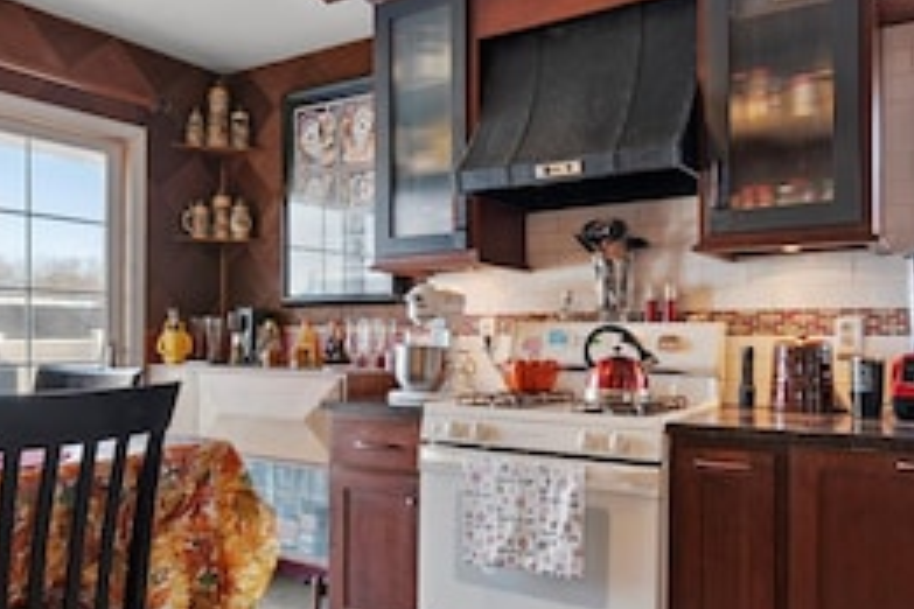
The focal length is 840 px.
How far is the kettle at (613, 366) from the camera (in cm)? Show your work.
Endpoints: (618, 323), (618, 409)
Real size: about 27.1 cm
Apparent size = 409 - 323 = 86 px
Distance = focal length * real size / apparent size = 840 * 27.1 / 86 = 264.7 cm
